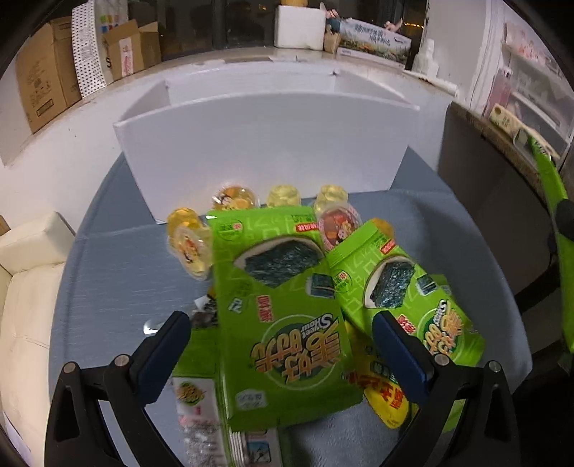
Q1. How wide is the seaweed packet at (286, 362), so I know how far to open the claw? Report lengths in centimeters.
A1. 6.8 cm

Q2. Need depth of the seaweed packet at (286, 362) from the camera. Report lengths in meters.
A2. 0.102 m

